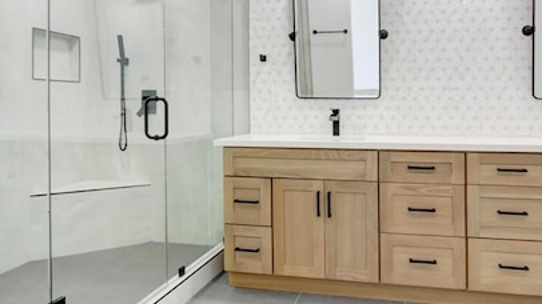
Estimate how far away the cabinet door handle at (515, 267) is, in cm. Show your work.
Opposite edges: (497, 266), (529, 269)
True span: about 17.2 cm
Span in the image = sqrt((529 - 497)^2 + (269 - 266)^2) = 32 px
Focal length: about 410 px
Distance = focal length * true span / span in the image = 410 * 17.2 / 32 = 220.4 cm
